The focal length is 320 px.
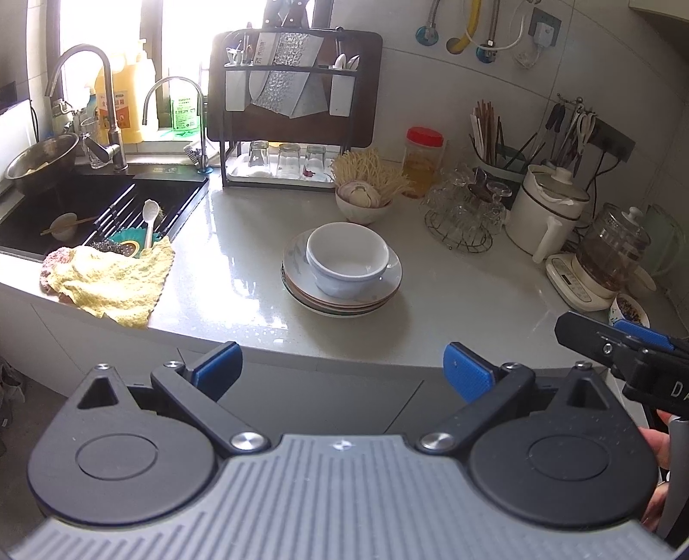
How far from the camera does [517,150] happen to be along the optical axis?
78.8cm

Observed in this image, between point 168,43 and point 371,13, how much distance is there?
2.038ft

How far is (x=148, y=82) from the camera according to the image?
723mm

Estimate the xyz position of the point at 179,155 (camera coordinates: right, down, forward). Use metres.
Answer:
(-0.494, -0.345, 0.833)

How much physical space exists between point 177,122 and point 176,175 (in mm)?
199

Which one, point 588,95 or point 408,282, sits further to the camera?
point 588,95

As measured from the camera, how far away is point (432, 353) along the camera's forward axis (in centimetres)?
46.3

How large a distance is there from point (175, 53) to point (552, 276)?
119.7cm

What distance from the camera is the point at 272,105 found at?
618 mm

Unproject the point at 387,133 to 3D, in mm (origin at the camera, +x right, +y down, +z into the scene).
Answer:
(111, -362, 796)

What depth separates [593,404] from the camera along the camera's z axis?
0.070 metres

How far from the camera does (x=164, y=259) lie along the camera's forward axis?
0.519 m

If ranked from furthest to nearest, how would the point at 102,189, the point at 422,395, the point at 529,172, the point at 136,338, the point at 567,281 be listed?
the point at 102,189, the point at 529,172, the point at 567,281, the point at 422,395, the point at 136,338

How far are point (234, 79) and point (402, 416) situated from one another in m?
0.769

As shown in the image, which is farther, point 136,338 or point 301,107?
point 301,107

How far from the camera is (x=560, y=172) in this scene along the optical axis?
614 mm

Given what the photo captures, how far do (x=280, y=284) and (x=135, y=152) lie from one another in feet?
2.464

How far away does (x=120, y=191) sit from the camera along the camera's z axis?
69.0 cm

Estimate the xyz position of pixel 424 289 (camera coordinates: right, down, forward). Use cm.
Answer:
(14.0, 3.2, 56.2)

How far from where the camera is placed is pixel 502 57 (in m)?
0.624

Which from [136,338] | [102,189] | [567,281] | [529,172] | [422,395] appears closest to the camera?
[136,338]

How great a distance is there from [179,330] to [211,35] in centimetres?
81.4

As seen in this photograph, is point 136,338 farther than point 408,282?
No
